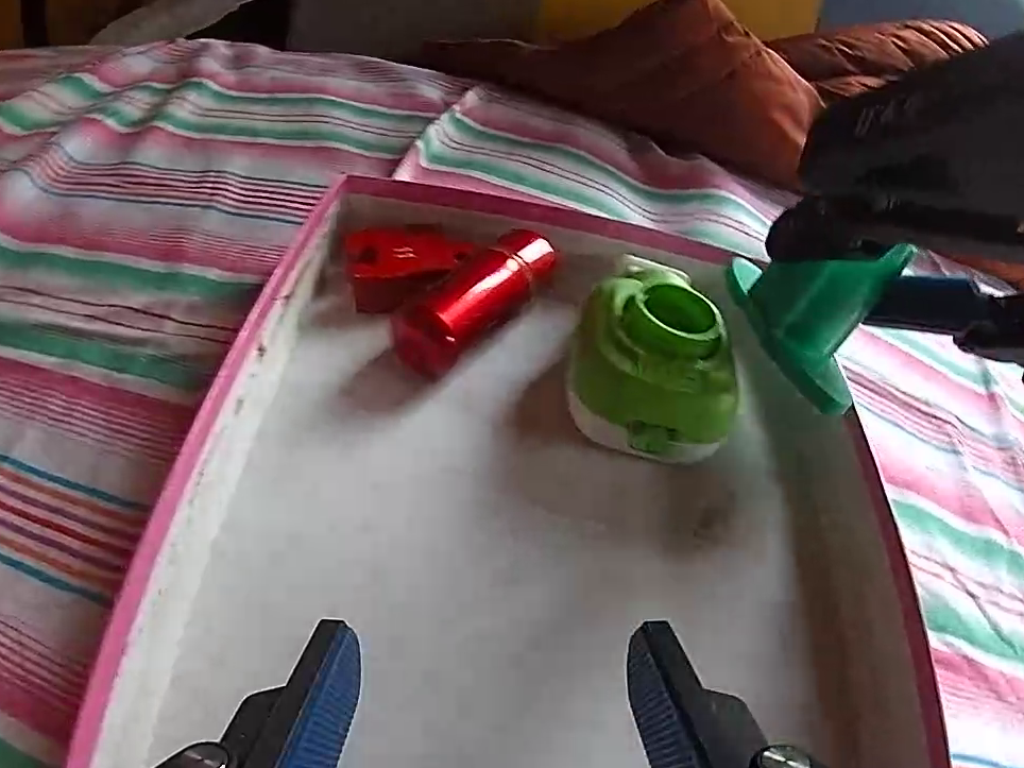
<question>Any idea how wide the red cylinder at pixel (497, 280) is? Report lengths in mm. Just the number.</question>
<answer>23</answer>
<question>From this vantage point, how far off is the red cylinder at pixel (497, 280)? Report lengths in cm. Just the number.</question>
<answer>21.0</answer>
